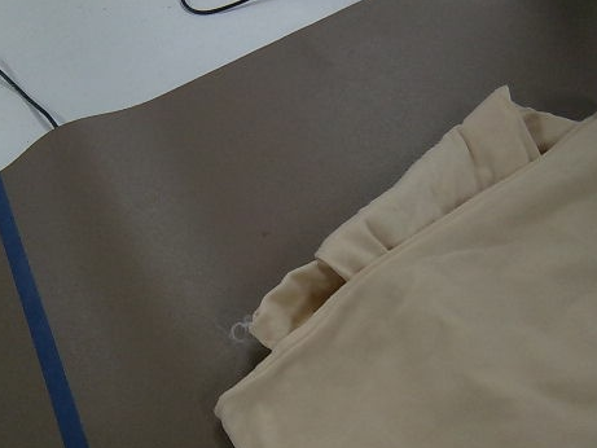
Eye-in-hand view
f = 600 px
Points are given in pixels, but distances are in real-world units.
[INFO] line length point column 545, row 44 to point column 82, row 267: 28.1 cm
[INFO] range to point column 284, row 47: 36.7 cm
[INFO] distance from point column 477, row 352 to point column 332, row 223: 9.2 cm
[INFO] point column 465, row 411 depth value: 25.3 cm
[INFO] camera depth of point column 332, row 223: 30.5 cm
